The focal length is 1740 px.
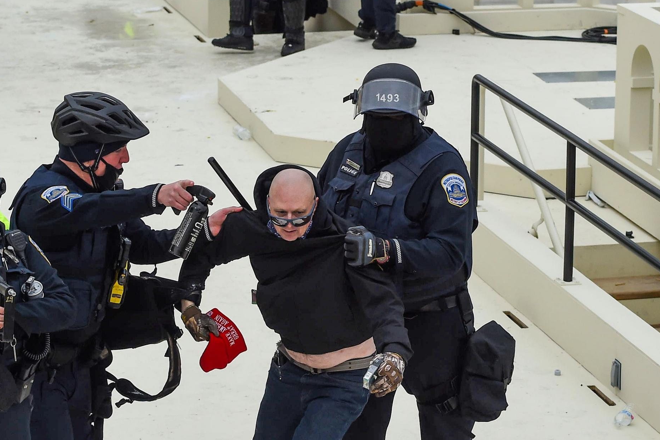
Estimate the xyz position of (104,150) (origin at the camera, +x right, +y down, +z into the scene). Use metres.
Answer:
(-0.70, -0.22, 5.48)

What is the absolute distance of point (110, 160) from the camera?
18.0 ft

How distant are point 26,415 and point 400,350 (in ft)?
3.69

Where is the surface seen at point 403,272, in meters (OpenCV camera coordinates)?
(0.24, 0.17, 5.58)

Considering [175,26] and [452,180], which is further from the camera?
[175,26]

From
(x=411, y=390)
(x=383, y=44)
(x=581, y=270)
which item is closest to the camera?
(x=411, y=390)

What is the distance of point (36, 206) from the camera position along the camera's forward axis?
5377mm

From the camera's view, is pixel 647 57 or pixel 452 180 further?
pixel 647 57

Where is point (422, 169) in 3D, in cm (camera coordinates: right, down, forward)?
(30, -16, 560)

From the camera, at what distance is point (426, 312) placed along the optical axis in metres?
5.75

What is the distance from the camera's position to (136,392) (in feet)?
19.0

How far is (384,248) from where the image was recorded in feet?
17.7

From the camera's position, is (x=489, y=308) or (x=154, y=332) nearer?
(x=154, y=332)

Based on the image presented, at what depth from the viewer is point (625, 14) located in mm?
9278

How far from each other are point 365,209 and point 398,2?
23.6ft

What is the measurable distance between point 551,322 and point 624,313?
46 cm

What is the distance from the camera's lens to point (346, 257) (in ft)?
17.8

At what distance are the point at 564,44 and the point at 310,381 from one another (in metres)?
7.30

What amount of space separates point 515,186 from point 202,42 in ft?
13.9

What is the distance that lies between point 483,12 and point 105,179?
760 centimetres

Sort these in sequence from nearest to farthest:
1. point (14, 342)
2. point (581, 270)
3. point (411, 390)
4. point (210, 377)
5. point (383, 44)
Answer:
1. point (14, 342)
2. point (411, 390)
3. point (210, 377)
4. point (581, 270)
5. point (383, 44)

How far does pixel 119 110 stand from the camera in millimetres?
5464

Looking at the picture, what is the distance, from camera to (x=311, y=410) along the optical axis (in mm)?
5606
